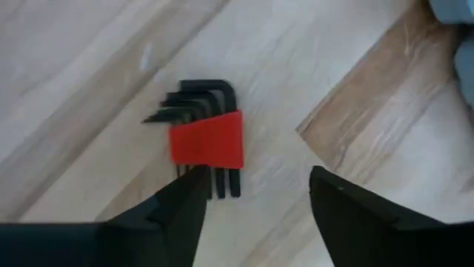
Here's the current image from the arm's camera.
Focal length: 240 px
- Given a maximum fingertip travel of 1.1 cm, is the hex keys at (221, 182) within reach of the gripper?
- nope
- Measured perpendicular to the gripper's pointing axis, is the red holder at (206, 141) more than 1.4 cm away?
- yep
